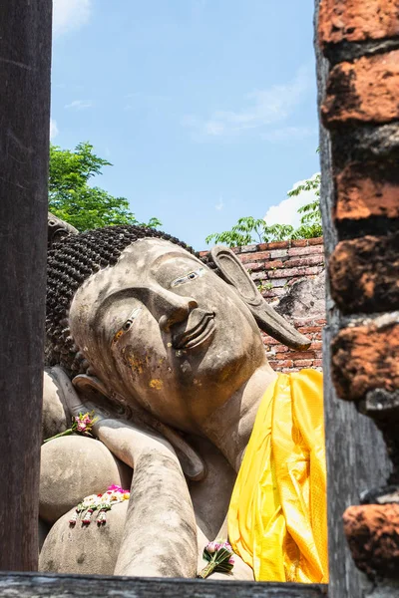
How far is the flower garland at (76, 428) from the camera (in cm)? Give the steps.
Edges: (43, 440), (92, 433)
True span ≈ 21.1 cm
Span in pixels = sqrt((92 - 43)^2 + (440 - 433)^2) = 49 px
Focal length ≈ 800 px
Depth = focal length * true span / span in pixels = 800 * 21.1 / 49 = 344.5 cm
